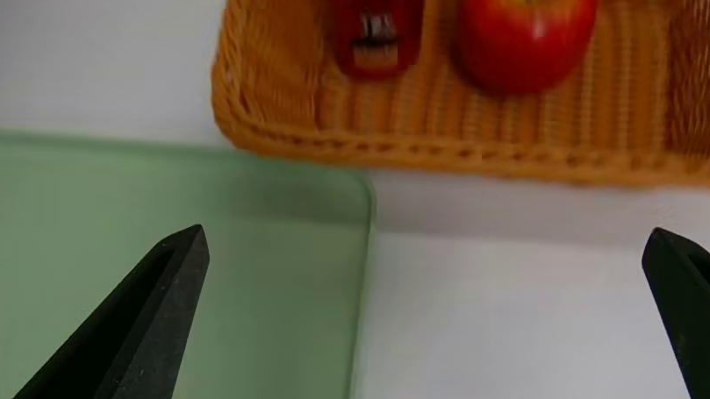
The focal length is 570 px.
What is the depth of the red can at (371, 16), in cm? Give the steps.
Actual size ≈ 5.0 cm
Endpoints: (330, 16), (421, 16)
Size in the image = 421 − 330 = 91 px
Distance = focal length × actual size ÷ size in the image = 570 × 5.0 ÷ 91 = 31.3 cm
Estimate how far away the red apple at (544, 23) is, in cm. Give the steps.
Actual size ≈ 7.3 cm
Endpoints: (458, 23), (594, 23)
Size in the image = 594 − 458 = 136 px
Distance = focal length × actual size ÷ size in the image = 570 × 7.3 ÷ 136 = 30.6 cm
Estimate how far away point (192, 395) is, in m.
0.339
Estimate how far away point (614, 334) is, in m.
0.336
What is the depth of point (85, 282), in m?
0.360
